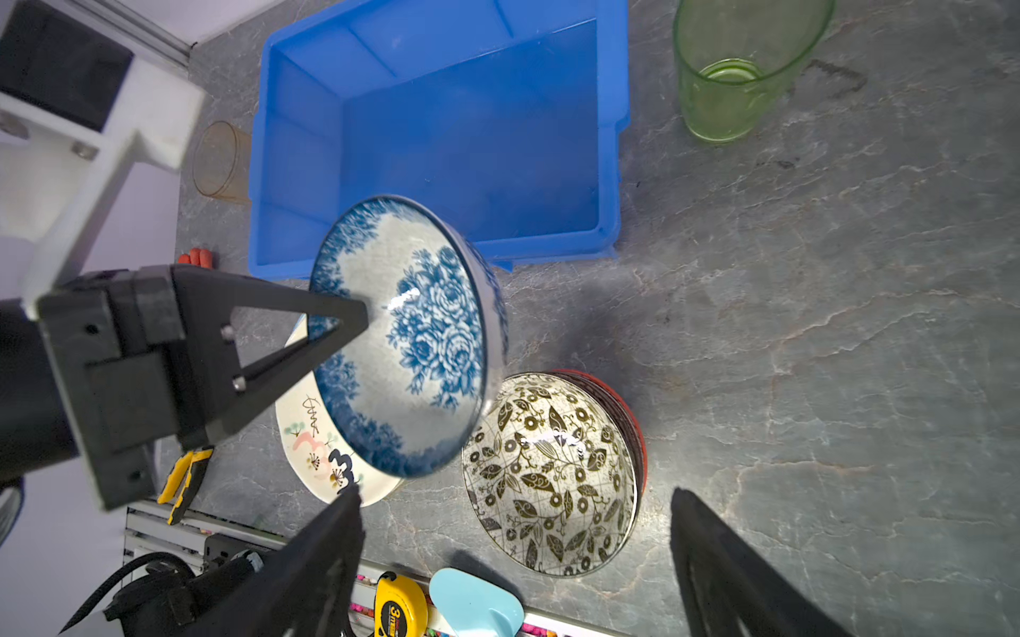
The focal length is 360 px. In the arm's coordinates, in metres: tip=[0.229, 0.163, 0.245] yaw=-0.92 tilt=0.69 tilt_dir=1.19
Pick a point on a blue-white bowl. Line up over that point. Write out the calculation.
Blue-white bowl: pixel (409, 388)
Where the gripper would land: (604, 413)
Offset right in the image ≈ -0.095 m
Offset up in the image ≈ 0.020 m
Image right, in the arm's axes = (cos(yaw), sin(yaw)) = (cos(-0.92), sin(-0.92)) = (0.606, -0.796)
Image up, in the arm's axes = (-sin(yaw), cos(yaw)) = (0.796, 0.606)
Move = offset right · image right + offset up · image up = -0.095 · (0.606, -0.796) + 0.020 · (0.796, 0.606) = (-0.042, 0.088) m
Target = tip + move = (0.229, 0.163) + (-0.042, 0.088) = (0.187, 0.251) m
Length of the move = √((-0.042)² + 0.088²) = 0.098 m
Lined up before moving (within 0.02 m)? 0.098 ≥ 0.02, so no
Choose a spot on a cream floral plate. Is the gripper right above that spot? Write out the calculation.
Cream floral plate: pixel (547, 463)
Where the gripper would land: (604, 413)
Offset right in the image ≈ -0.047 m
Offset up in the image ≈ -0.040 m
Image right, in the arm's axes = (cos(yaw), sin(yaw)) = (cos(-0.92), sin(-0.92)) = (0.606, -0.796)
Image up, in the arm's axes = (-sin(yaw), cos(yaw)) = (0.796, 0.606)
Move = offset right · image right + offset up · image up = -0.047 · (0.606, -0.796) + (-0.040) · (0.796, 0.606) = (-0.060, 0.013) m
Target = tip + move = (0.229, 0.163) + (-0.060, 0.013) = (0.169, 0.176) m
Length of the move = √((-0.060)² + 0.013²) = 0.061 m
Lined up (within 0.02 m)? 0.061 ≥ 0.02, so no
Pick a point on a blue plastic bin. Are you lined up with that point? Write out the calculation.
Blue plastic bin: pixel (462, 104)
Where the gripper would land: (604, 413)
Offset right in the image ≈ -0.153 m
Offset up in the image ≈ 0.289 m
Image right, in the arm's axes = (cos(yaw), sin(yaw)) = (cos(-0.92), sin(-0.92)) = (0.606, -0.796)
Image up, in the arm's axes = (-sin(yaw), cos(yaw)) = (0.796, 0.606)
Move = offset right · image right + offset up · image up = -0.153 · (0.606, -0.796) + 0.289 · (0.796, 0.606) = (0.137, 0.297) m
Target = tip + move = (0.229, 0.163) + (0.137, 0.297) = (0.366, 0.460) m
Length of the move = √(0.137² + 0.297²) = 0.327 m
Lined up (within 0.02 m)? 0.327 ≥ 0.02, so no
